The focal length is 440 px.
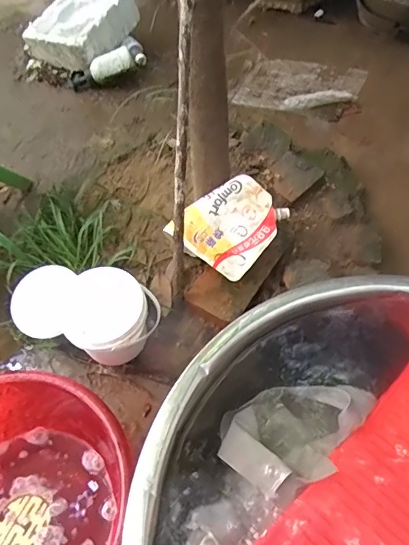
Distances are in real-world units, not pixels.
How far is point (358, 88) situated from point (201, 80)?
0.70 meters

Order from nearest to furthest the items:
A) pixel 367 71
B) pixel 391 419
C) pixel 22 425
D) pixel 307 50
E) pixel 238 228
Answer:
pixel 391 419
pixel 22 425
pixel 238 228
pixel 367 71
pixel 307 50

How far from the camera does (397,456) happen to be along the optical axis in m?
0.50

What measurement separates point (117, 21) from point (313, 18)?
631 millimetres

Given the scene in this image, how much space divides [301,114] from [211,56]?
569 mm

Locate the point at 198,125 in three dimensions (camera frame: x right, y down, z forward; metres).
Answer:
(-0.011, -0.248, 0.734)

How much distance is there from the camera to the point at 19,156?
1.26 meters

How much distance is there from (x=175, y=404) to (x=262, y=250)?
34.3 centimetres

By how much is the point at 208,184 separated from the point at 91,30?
79.1 centimetres

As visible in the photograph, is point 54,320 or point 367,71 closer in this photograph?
point 54,320

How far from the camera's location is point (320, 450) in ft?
1.80

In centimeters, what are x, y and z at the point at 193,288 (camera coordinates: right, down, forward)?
(-2.0, 2.8, 78.5)

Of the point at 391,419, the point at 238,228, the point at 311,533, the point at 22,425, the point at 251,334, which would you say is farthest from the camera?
the point at 238,228

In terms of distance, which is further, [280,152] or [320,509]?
[280,152]

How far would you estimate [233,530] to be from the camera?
47.1cm

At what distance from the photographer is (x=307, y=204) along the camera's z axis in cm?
92.2

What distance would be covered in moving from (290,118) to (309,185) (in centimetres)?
32.0

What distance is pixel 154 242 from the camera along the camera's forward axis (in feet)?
2.79

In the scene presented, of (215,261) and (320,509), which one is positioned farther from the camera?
(215,261)

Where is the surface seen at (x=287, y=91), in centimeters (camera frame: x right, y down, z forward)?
(23.2, -50.6, 121.2)

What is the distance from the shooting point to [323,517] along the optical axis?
461mm

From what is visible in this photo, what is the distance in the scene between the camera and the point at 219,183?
0.83 metres

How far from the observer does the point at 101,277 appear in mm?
672
